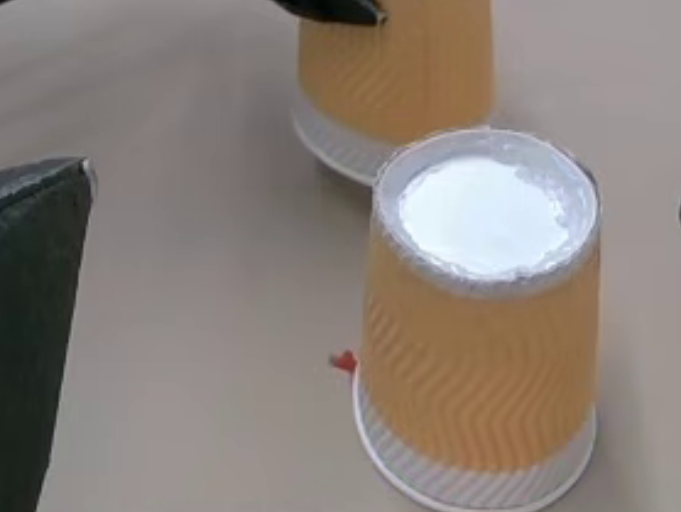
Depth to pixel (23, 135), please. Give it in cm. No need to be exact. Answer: Approx. 37 centimeters.
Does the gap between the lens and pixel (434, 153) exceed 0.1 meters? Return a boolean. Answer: True
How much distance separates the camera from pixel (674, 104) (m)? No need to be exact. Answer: Approx. 0.37 meters.
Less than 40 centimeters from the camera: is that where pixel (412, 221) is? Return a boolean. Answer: True
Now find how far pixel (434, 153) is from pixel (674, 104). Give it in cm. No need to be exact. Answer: Approx. 17 centimeters.
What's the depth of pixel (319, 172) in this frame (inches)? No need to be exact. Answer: Approx. 14 inches.
